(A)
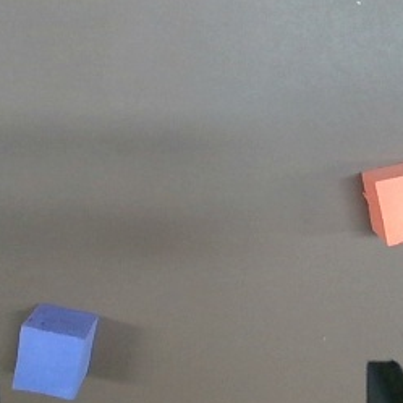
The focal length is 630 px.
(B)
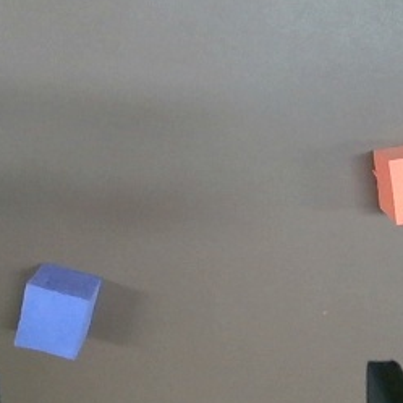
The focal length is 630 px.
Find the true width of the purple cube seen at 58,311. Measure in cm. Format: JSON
{"estimate_cm": 6}

